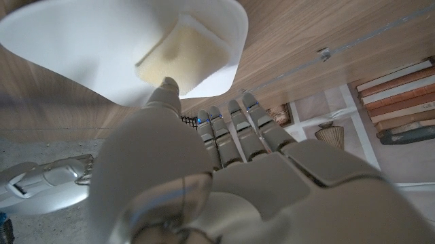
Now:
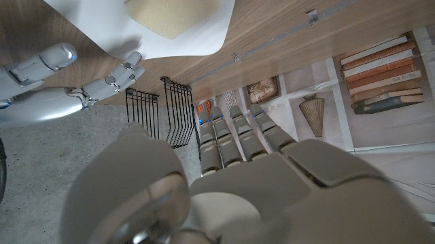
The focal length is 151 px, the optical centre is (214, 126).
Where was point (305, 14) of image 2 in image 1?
[316, 53]
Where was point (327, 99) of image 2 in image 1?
[347, 127]
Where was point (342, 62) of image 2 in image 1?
[359, 89]
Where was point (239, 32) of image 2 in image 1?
[247, 72]
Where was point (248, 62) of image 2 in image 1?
[257, 95]
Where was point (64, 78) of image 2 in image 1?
[77, 121]
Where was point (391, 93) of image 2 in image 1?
[423, 122]
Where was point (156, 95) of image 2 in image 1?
hidden
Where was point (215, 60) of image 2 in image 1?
[224, 96]
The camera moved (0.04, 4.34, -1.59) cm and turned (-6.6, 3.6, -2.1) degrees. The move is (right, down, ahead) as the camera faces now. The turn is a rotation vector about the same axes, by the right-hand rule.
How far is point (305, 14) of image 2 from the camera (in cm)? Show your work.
Same point in image 1: (316, 53)
Lens distortion: small, but non-square pixels can throw off triangulation
Estimated depth ~ 26.0 cm
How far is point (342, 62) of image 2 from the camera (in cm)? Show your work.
Same point in image 1: (359, 89)
Lens distortion: small, but non-square pixels can throw off triangulation
Estimated depth ~ 45.0 cm
